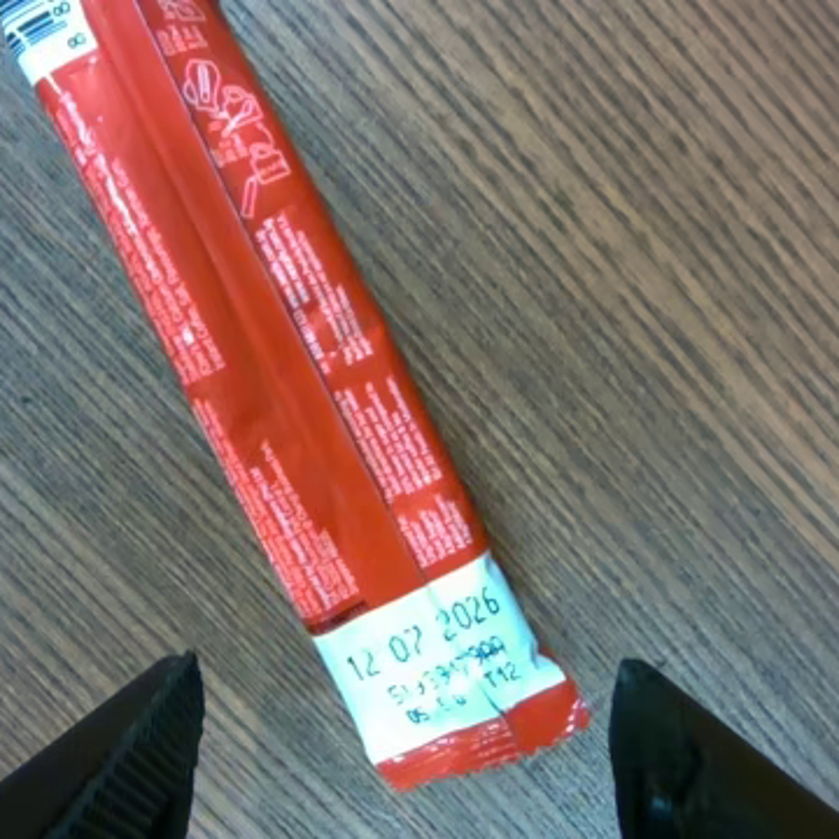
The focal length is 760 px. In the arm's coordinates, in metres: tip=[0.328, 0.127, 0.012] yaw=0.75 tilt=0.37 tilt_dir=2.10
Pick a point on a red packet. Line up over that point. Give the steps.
Red packet: pixel (462, 700)
Going straight down, the gripper lands at: (395, 646)
Offset right in the picture ≈ 0.010 m
Offset up in the picture ≈ -0.009 m
Picture right, in the arm's axes = (cos(yaw), sin(yaw)) = (cos(0.75), sin(0.75)) = (0.732, 0.682)
Picture up, in the arm's axes = (-sin(yaw), cos(yaw)) = (-0.682, 0.732)
Move = offset right × picture right + offset up × picture up = 0.010 × (0.732, 0.682) + (-0.009) × (-0.682, 0.732) = (0.013, 0.000) m
New position = tip + move = (0.328, 0.127) + (0.013, 0.000) = (0.341, 0.127) m
Distance to move = √(0.013² + 0.000²) = 0.013 m
Already lined up (within 0.02 m)? 0.013 < 0.02, so yes
